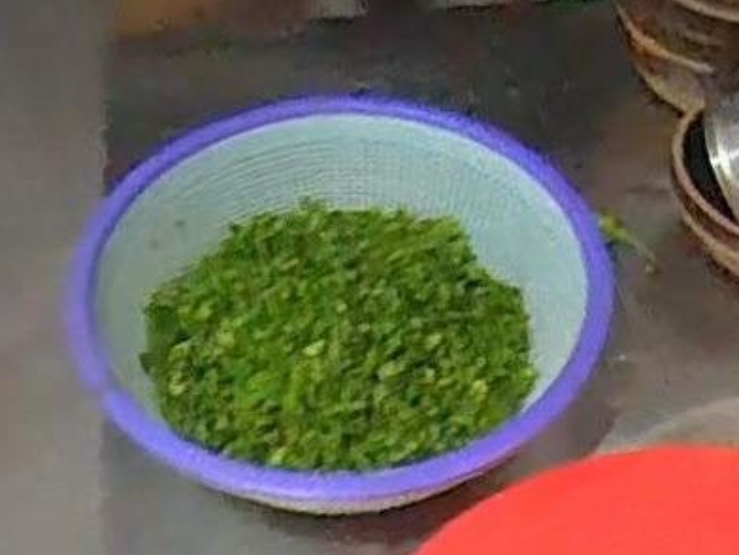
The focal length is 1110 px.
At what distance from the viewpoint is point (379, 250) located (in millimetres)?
692

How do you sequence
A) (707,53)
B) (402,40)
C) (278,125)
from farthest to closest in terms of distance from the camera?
1. (402,40)
2. (707,53)
3. (278,125)

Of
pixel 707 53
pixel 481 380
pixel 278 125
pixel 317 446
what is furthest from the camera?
pixel 707 53

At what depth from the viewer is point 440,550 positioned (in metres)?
0.56

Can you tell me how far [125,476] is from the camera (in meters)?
0.67

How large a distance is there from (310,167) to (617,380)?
0.847ft

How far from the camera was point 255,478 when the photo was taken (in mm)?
555

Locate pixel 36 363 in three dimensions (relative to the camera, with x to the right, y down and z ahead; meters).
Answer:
(-0.518, 0.135, 1.773)

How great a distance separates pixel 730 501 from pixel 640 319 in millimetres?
218

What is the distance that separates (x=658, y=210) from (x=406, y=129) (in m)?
0.20

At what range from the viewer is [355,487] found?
21.64 inches

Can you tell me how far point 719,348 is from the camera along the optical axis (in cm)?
74.8

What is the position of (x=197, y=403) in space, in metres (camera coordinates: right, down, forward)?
(-0.099, 0.073, 0.650)

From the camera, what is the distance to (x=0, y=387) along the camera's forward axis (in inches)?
70.80

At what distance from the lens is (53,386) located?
176.8 centimetres

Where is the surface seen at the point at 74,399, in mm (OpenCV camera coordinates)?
(-458, 190, 1760)

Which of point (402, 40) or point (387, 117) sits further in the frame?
point (402, 40)

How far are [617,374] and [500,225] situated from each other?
0.13 meters

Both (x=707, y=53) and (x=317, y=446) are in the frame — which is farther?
(x=707, y=53)

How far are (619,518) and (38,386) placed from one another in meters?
1.37

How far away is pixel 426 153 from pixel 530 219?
0.295 feet

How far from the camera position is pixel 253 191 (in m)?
0.74

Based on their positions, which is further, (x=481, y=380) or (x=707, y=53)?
(x=707, y=53)
